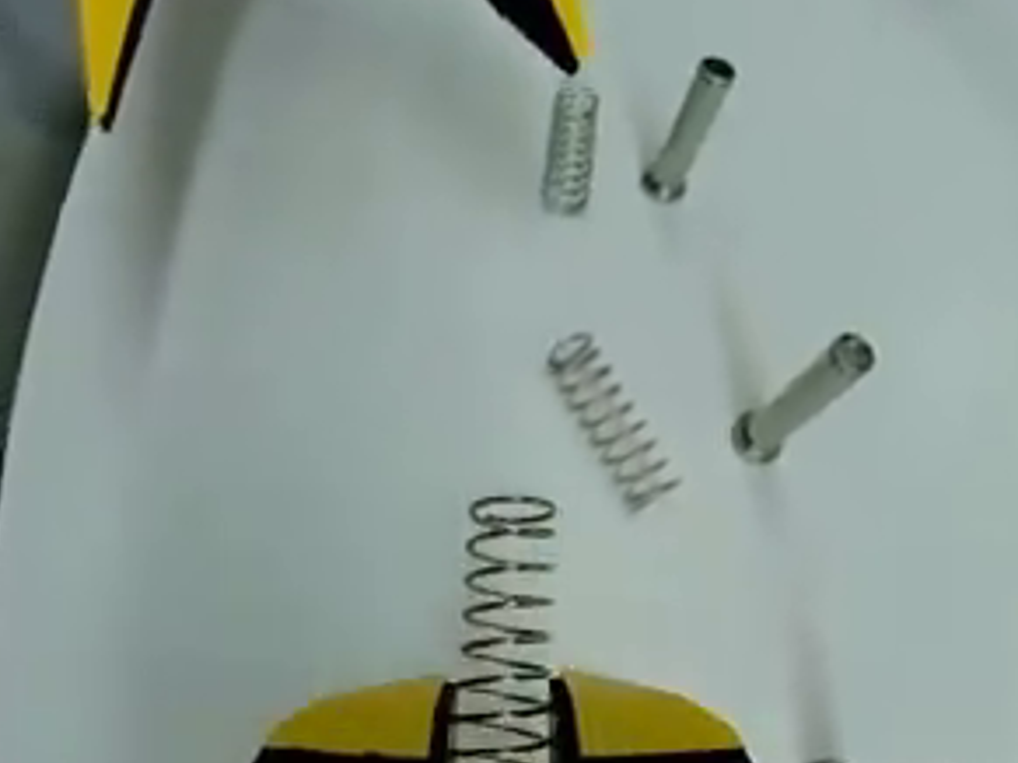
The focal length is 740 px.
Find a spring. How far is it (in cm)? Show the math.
Location: (638, 467)
Edges: (564, 342), (656, 499)
Span in the image = sqrt((656 - 564)^2 + (499 - 342)^2) = 182 px
Real span ≈ 5.3 cm
Depth = focal length * real span / span in the image = 740 * 5.3 / 182 = 21.5 cm
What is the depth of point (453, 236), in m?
0.234
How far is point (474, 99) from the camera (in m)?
0.265
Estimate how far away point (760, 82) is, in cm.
29.6
